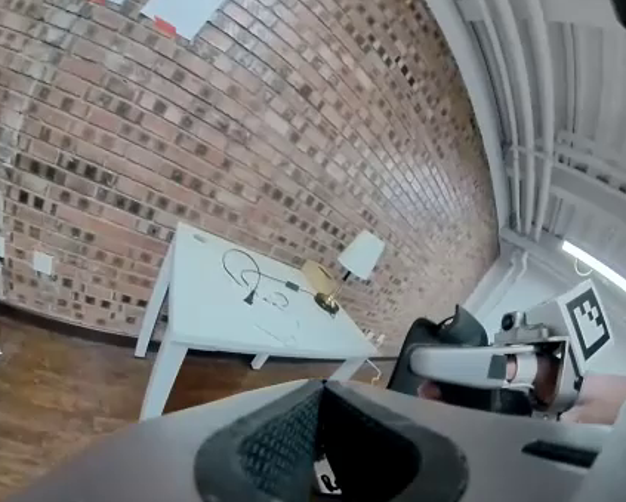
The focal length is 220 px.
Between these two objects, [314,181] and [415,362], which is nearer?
[415,362]

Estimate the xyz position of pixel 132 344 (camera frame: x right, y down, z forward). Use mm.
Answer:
(-958, 466, 929)

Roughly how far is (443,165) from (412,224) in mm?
479

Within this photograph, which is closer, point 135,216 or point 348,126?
point 135,216

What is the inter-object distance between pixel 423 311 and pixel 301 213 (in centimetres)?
214.1

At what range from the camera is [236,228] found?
38.33 inches

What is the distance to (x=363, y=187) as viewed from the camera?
1190 mm

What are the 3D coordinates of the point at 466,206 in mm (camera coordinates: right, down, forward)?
(1407, -438, 1811)

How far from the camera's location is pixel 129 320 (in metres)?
0.89

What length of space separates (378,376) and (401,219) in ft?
5.88

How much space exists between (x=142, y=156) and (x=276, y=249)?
2.303 ft

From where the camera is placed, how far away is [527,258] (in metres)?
2.38

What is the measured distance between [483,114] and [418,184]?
88.7 cm

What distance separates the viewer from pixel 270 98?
0.79m

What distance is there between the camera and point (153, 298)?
87.0cm

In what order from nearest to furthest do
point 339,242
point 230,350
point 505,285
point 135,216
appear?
point 230,350, point 135,216, point 339,242, point 505,285

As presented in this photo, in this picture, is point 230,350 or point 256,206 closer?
point 230,350

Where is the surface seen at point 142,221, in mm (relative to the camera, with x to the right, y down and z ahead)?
(-667, -130, 765)

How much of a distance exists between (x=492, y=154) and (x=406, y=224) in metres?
1.20

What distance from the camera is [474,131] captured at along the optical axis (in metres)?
1.40

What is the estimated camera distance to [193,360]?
3.691 ft

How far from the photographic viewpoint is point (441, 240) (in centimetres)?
185.9

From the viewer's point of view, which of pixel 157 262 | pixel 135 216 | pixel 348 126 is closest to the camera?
pixel 135 216
